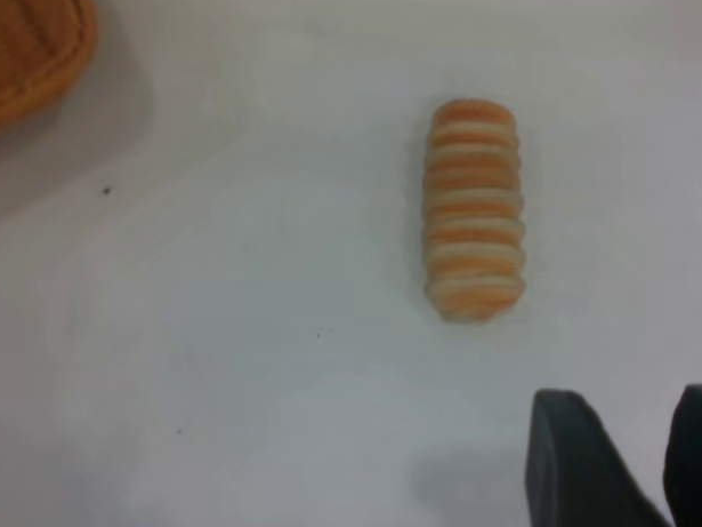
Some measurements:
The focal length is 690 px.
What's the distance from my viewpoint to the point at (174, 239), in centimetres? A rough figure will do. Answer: 46
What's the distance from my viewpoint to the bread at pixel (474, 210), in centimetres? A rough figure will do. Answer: 42
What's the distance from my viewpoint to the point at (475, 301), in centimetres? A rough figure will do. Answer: 41
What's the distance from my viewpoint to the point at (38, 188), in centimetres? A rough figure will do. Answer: 48
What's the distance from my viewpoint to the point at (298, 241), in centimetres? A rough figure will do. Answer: 46
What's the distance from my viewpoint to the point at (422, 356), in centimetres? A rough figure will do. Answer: 44
